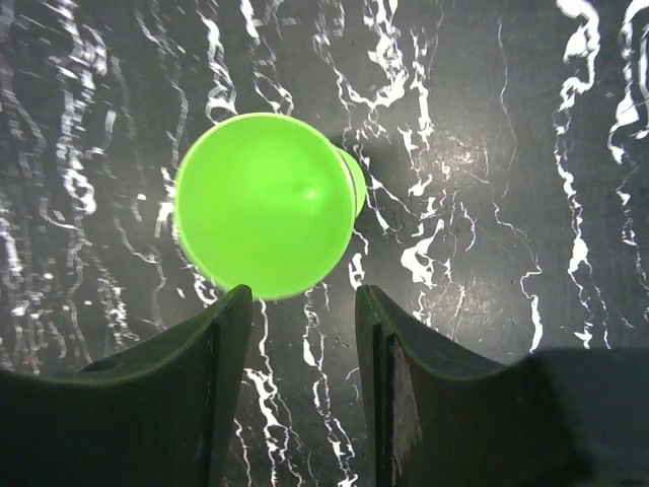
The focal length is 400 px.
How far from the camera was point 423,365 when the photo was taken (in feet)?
0.233

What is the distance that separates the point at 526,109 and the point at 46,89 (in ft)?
1.351

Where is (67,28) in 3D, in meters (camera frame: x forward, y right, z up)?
(0.343, -0.224, 0.190)

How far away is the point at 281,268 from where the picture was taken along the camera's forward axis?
0.187 meters

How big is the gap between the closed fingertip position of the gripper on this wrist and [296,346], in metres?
0.232

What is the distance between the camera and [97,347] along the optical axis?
15.84 inches

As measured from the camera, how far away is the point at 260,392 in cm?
38.3

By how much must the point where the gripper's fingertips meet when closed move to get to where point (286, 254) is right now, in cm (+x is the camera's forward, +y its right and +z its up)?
(3.9, -1.0, 1.4)

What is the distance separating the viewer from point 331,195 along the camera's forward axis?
0.177 metres

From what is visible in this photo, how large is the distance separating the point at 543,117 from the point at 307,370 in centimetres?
28.9

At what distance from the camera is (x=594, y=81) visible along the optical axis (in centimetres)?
29.0

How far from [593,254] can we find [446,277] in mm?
115

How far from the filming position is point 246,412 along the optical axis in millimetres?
390

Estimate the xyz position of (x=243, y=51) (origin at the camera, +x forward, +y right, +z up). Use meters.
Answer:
(0.324, -0.067, 0.160)

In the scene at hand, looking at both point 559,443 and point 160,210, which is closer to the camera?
point 559,443

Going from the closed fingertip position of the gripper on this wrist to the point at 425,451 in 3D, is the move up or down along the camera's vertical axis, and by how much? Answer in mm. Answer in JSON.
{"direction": "down", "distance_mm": 18}

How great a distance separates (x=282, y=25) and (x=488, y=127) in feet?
0.594

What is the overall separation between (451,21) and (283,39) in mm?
130

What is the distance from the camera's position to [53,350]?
411mm

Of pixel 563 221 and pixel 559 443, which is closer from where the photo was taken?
pixel 559 443

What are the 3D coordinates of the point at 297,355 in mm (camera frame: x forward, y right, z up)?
(370, -26, -100)

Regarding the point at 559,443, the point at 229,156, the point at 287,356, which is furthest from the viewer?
the point at 287,356

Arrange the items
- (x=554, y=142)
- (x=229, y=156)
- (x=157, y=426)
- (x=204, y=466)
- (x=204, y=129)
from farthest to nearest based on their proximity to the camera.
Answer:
(x=204, y=129) > (x=554, y=142) > (x=229, y=156) > (x=204, y=466) > (x=157, y=426)

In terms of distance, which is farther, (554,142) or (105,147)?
(105,147)

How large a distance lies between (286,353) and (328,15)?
28.9cm

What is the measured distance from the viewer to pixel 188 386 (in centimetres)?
7.7

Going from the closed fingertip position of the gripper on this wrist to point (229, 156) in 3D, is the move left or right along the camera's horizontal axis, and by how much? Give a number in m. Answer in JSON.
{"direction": "left", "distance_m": 0.035}
